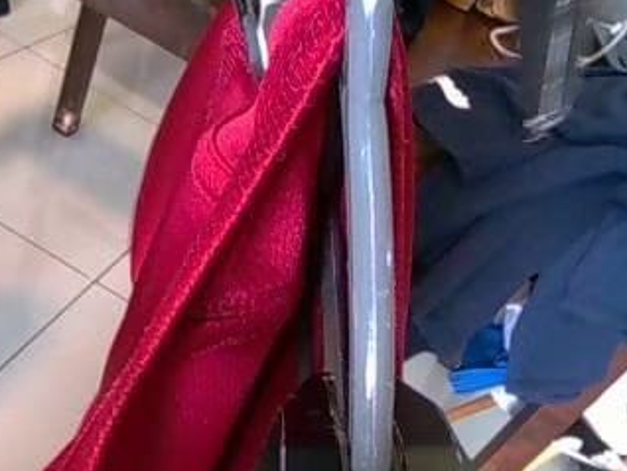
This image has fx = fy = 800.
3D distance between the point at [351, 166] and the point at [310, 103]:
0.018 metres
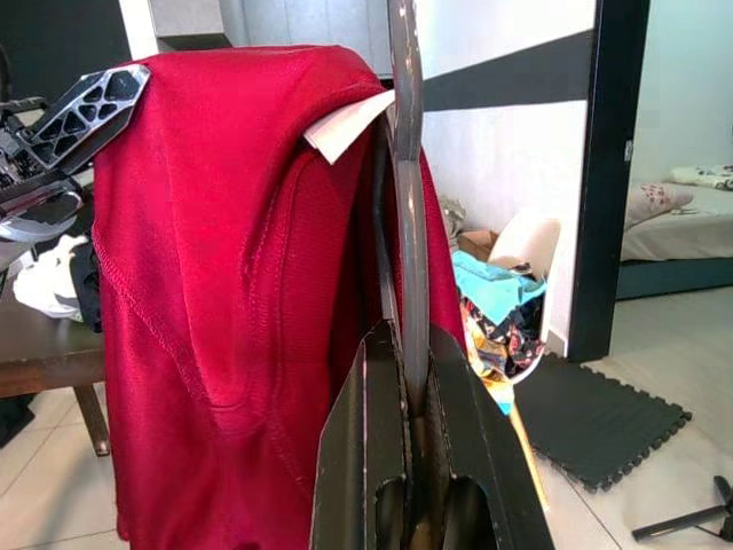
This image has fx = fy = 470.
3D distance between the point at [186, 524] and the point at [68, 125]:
0.200 metres
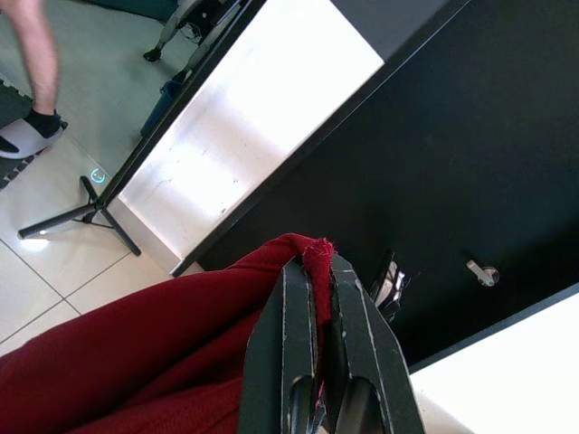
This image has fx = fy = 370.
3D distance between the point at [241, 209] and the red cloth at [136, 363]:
0.968 metres
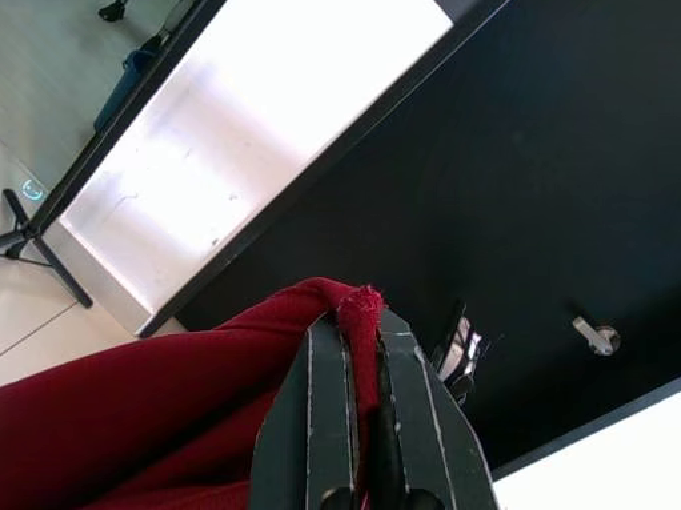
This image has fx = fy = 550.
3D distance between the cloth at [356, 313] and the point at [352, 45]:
0.924 metres
